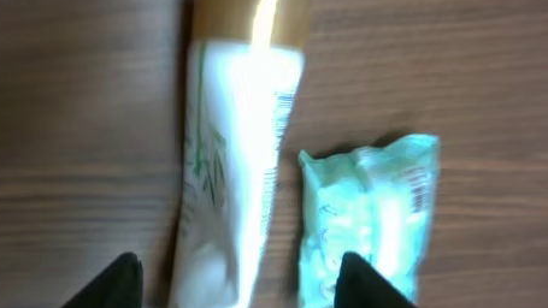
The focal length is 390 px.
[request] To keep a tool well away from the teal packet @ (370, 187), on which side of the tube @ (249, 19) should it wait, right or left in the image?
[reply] left
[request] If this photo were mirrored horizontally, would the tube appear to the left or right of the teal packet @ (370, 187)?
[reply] right
